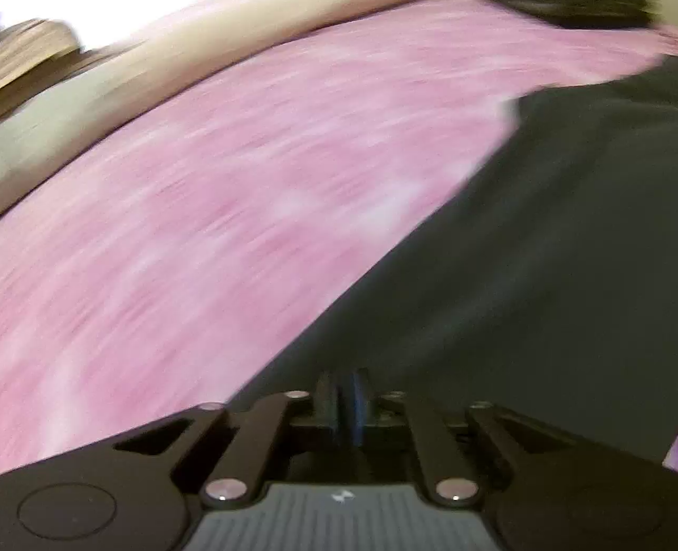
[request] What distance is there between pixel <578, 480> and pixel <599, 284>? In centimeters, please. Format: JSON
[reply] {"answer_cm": 14.5}
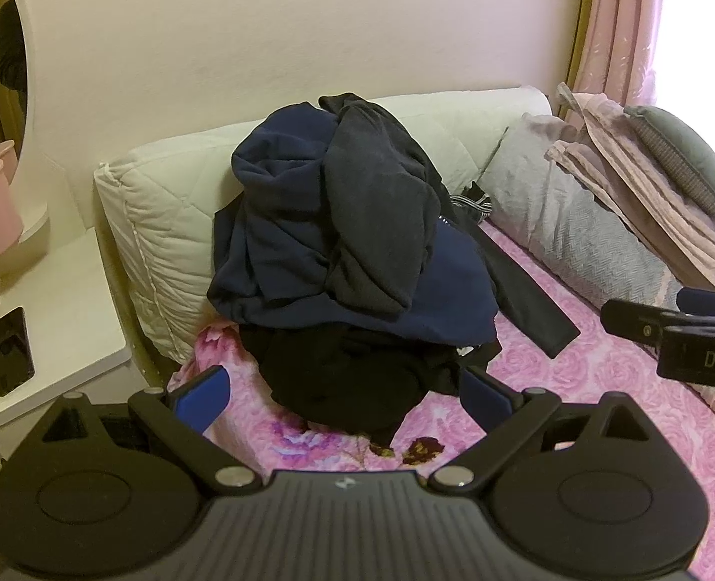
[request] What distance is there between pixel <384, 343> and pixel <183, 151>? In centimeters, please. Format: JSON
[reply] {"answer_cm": 46.7}
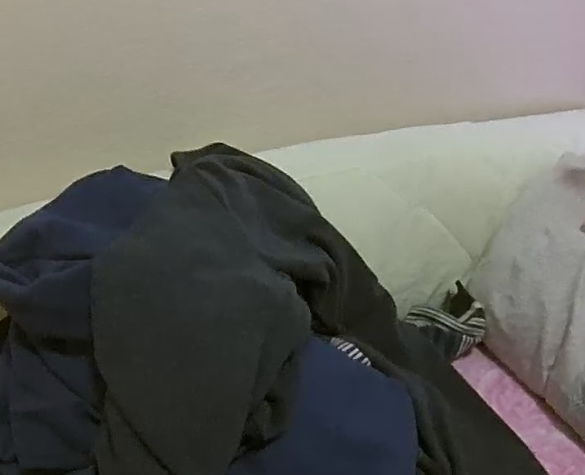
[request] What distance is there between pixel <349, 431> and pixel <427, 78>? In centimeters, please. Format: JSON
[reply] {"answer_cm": 77.7}
